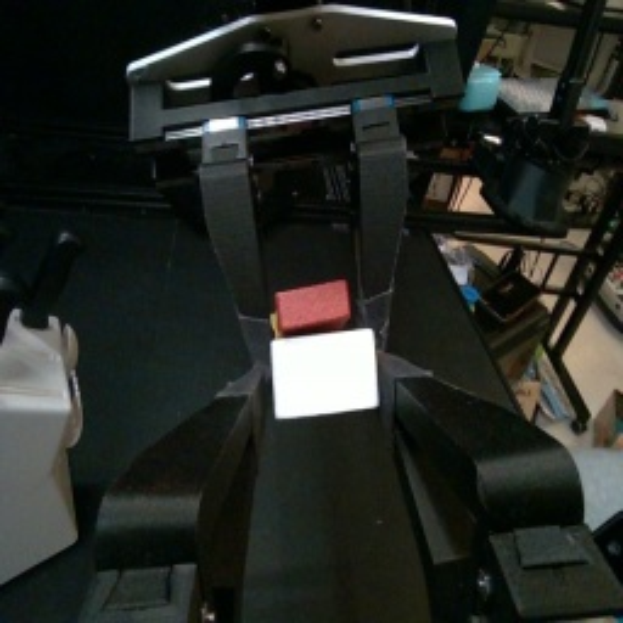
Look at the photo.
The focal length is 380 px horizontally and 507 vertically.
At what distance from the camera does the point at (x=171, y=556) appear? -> 2.7 inches
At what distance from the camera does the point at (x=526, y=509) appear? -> 2.8 inches
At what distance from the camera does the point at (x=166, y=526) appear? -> 2.7 inches
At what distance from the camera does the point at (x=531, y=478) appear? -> 2.8 inches
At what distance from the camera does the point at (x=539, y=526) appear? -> 2.8 inches
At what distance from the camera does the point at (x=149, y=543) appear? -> 2.7 inches
